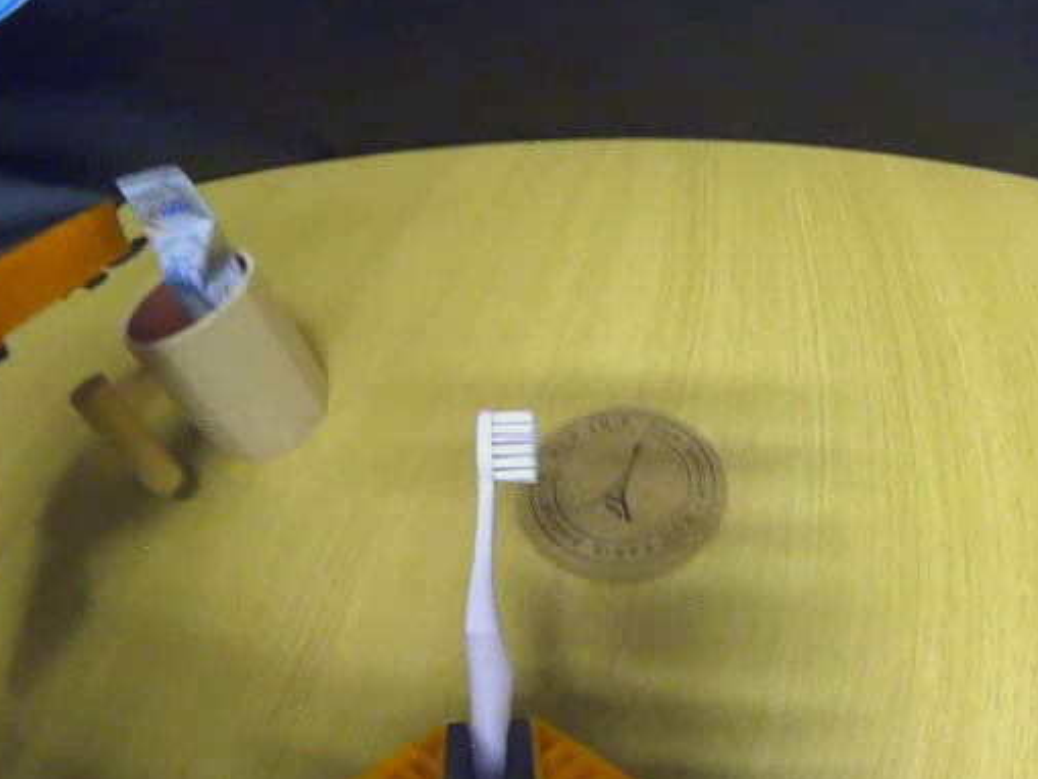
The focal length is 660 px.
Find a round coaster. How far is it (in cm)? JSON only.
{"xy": [627, 494], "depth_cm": 28.4}
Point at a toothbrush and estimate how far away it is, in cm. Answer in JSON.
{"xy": [488, 673], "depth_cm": 14.5}
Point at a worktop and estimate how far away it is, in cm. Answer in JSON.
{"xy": [888, 616], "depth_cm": 21.3}
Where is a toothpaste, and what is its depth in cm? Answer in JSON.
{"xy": [174, 239], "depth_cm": 26.5}
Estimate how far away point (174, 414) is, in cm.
41.3
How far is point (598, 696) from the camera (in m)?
0.231
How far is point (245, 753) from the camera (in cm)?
24.8
